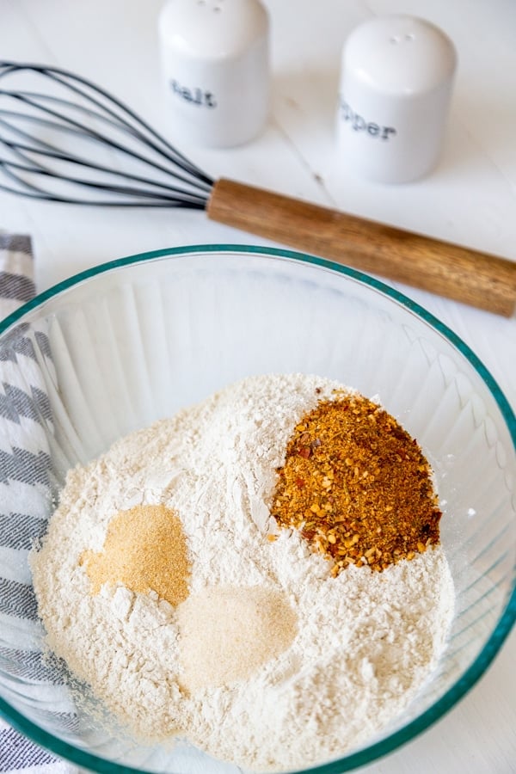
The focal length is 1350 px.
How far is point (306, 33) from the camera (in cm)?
68.7
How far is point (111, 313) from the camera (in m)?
0.561
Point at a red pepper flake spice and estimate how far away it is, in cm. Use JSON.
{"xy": [356, 486], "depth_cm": 48.7}
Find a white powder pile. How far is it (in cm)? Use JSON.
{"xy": [235, 554], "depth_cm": 48.7}
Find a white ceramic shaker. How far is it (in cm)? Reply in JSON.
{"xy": [394, 98], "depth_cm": 57.9}
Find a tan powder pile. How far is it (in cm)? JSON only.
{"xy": [231, 634], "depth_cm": 47.3}
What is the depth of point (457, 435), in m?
0.529
